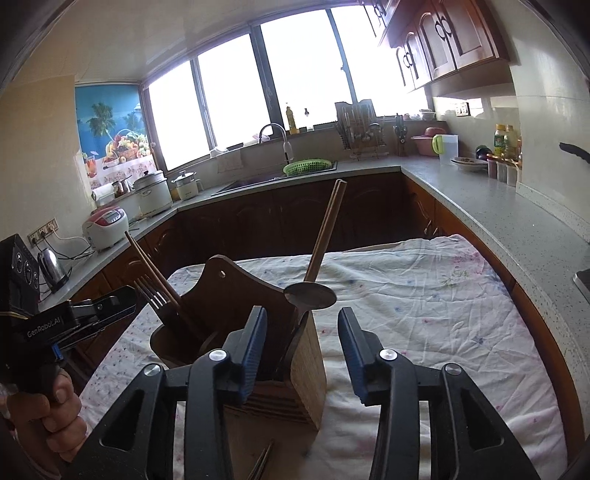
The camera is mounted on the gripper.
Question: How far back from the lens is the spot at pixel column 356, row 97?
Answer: 53.8 inches.

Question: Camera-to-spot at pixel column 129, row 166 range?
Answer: 57.6 inches.

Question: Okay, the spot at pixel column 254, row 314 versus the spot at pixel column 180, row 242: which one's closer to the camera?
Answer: The spot at pixel column 254, row 314.

